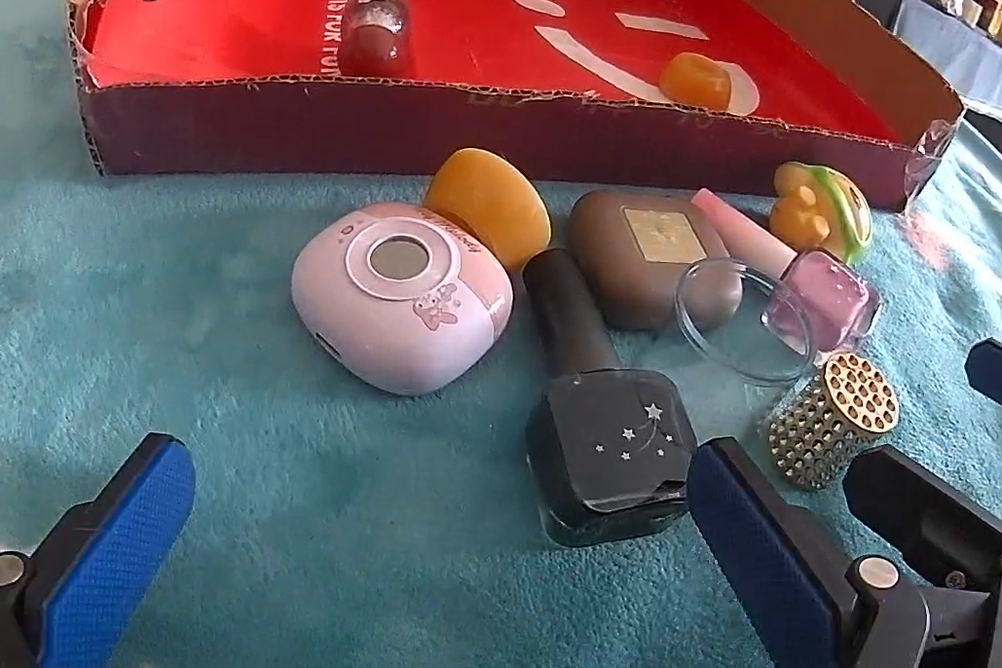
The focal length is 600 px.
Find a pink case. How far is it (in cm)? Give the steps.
Pixel: (402, 295)
Endpoints: (328, 228), (475, 363)
Span in pixels = sqrt((475 - 328)**2 + (363 - 228)**2) = 200 px
Physical span ~ 4.9 cm
Distance = focal length * physical span / span in pixels = 600 * 4.9 / 200 = 14.7 cm
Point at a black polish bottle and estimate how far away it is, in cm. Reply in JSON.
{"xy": [603, 427], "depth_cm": 12.0}
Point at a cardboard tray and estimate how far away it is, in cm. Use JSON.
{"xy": [246, 127], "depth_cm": 17.2}
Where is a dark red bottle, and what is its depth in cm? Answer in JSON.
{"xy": [379, 34], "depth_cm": 22.4}
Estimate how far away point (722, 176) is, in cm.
21.0
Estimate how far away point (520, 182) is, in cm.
15.6
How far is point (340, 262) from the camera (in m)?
0.140
